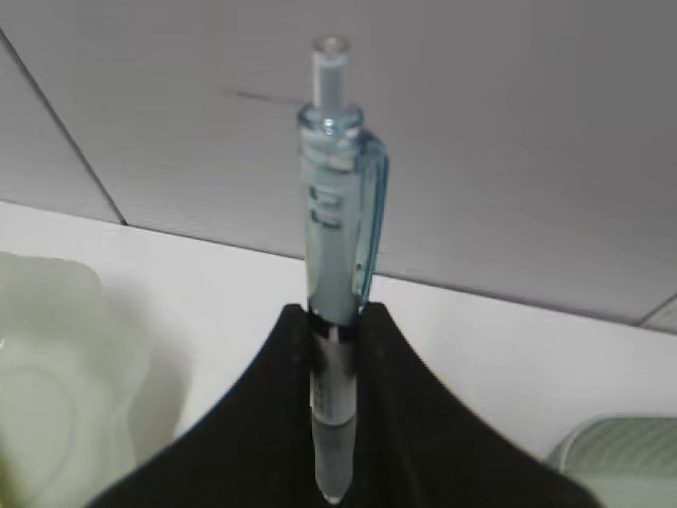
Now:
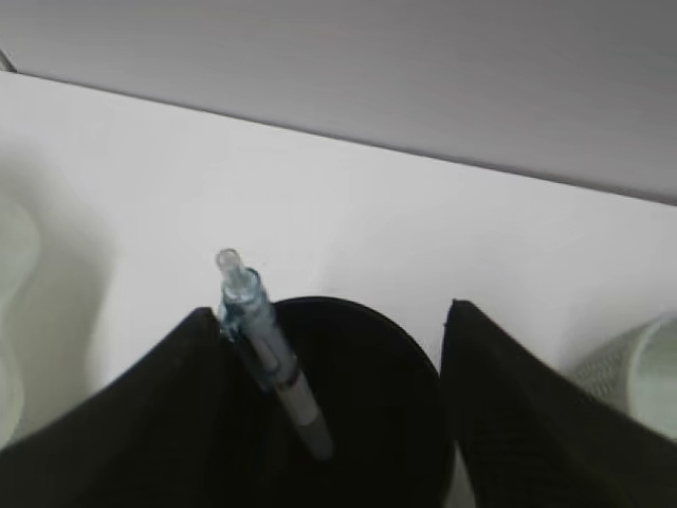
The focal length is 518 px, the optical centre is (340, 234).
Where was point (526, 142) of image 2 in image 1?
[504, 280]
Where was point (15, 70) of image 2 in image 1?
[126, 223]
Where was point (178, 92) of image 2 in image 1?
[245, 241]
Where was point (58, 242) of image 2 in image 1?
[155, 355]
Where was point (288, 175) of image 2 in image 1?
hidden
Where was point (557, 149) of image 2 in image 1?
[529, 286]
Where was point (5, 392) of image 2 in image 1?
[114, 469]
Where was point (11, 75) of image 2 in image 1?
[124, 228]
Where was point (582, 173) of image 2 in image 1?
[553, 303]
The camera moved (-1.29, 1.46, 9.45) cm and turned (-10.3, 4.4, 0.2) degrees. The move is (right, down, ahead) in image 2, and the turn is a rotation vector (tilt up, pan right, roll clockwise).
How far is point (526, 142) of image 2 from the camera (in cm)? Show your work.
In image 1: (504, 280)
Lens distortion: small
Without the rotation = (504, 280) rotated by (10.3, -4.4, -0.2) degrees = (461, 186)
Disparity in x = 461 − 526 = -65 px
Pixels from centre = 461 − 340 = 121 px
Depth = (focal length × move right − pixels from centre × move ahead) ÷ disparity = (518 × (-1.29) − 121 × 9.45) ÷ (-65) = (-668.22 − 1143.45) ÷ (-65) = -1811.67 ÷ (-65) = 27.9 cm
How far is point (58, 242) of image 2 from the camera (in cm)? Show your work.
In image 1: (155, 355)
Lens distortion: small
Without the rotation = (155, 355) rotated by (10.3, -4.4, -0.2) degrees = (114, 263)
Disparity in x = 114 − 58 = 56 px
Pixels from centre = 114 − 340 = -226 px
Depth = (focal length × move right − pixels from centre × move ahead) ÷ disparity = (518 × (-1.29) − (-226) × 9.45) ÷ 56 = (-668.22 − (-2135.7)) ÷ 56 = 1467.48 ÷ 56 = 26.2 cm
